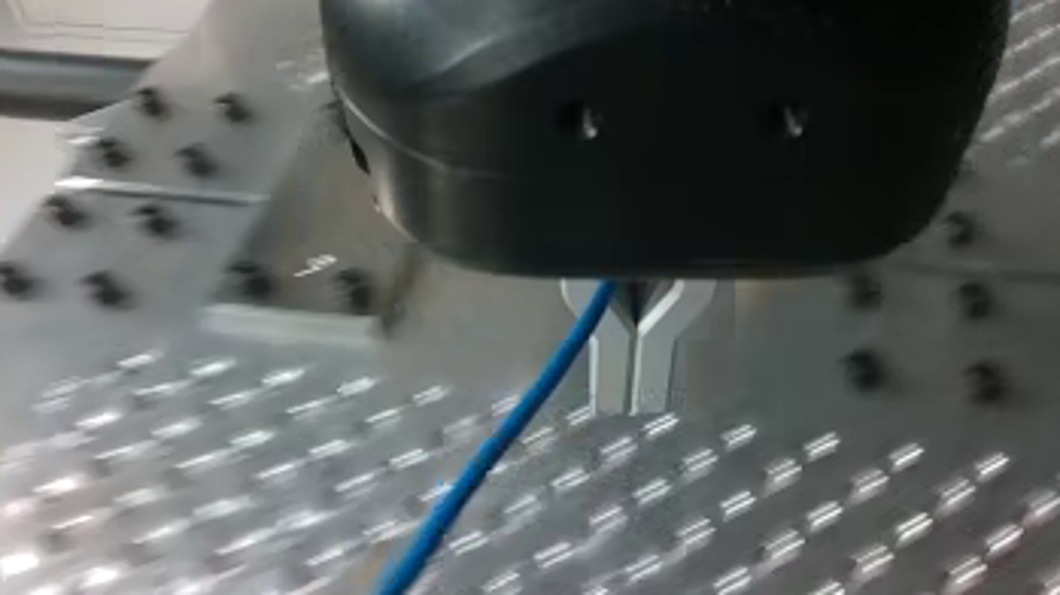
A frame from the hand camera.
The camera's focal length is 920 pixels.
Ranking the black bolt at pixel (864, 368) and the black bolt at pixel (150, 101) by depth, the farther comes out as the black bolt at pixel (150, 101).
